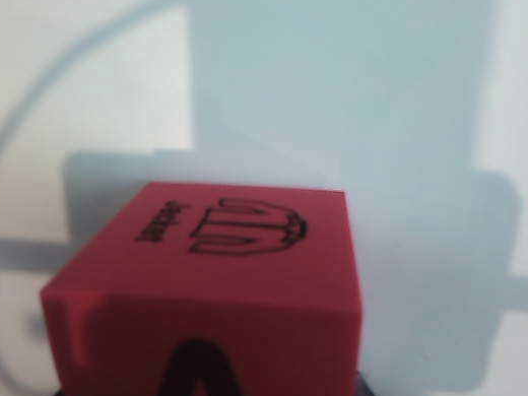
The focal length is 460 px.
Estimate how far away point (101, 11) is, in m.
0.113
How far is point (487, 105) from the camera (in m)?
0.108
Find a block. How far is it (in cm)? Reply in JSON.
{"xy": [211, 304], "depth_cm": 6.7}
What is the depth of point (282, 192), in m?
0.114
